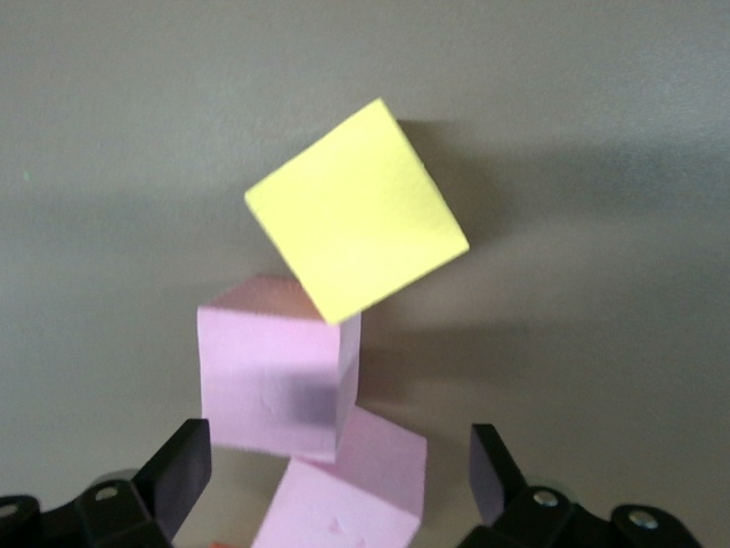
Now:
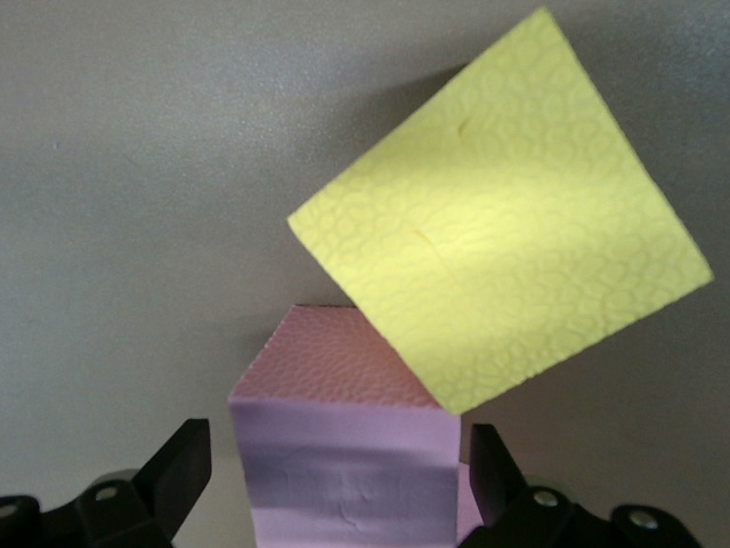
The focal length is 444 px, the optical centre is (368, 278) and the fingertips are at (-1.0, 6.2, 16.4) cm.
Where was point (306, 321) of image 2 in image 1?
[257, 282]
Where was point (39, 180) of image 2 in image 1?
[82, 167]
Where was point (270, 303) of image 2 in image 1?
[234, 271]
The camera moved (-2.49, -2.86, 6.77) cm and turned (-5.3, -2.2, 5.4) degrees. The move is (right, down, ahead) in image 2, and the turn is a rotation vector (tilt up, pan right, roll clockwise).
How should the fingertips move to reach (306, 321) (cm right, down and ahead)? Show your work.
In image 1: (257, 282)
Lens distortion: small
Without the rotation = (257, 282) rotated by (5.3, 2.2, -5.4) degrees = (274, 251)
Shift in y = 251 - 321 = -70 px
Pixels from centre = 251 - 278 = -27 px
Depth = (focal length * move down - pixels from centre * move ahead) / shift = (444 * (-2.86) - (-27) * 6.77) / (-70) = (-1269.84 - (-182.79)) / (-70) = -1087.05 / (-70) = 15.5 cm
Right of the camera = (x - centre x) * depth / focal length = (306 - 368) * 15.5 / 444 = -2.2 cm
Down from the camera = (y - centre y) * depth / focal length = (321 - 278) * 15.5 / 444 = 1.5 cm
From the fingertips = (right, down, depth) - fingertips = (-2.2, 1.5, 15.5) - (-1.0, 6.2, 16.4) = (-1.2, -4.7, -0.9) cm
Between the fingers? no
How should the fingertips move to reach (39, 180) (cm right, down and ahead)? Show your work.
In image 1: (82, 167)
Lens distortion: small
Without the rotation = (82, 167) rotated by (5.3, 2.2, -5.4) degrees = (88, 153)
Shift in x = 88 - 39 = 49 px
Pixels from centre = 88 - 368 = -280 px
Depth = (focal length * move right - pixels from centre * move ahead) / shift = (444 * (-2.49) - (-280) * 6.77) / 49 = (-1105.56 - (-1895.6)) / 49 = 790.04 / 49 = 16.1 cm
Right of the camera ~ -12.1 cm
Down from the camera ~ -3.6 cm
From the fingertips = (right, down, depth) - fingertips = (-12.1, -3.6, 16.1) - (-1.0, 6.2, 16.4) = (-11.1, -9.8, -0.3) cm
Between the fingers? no
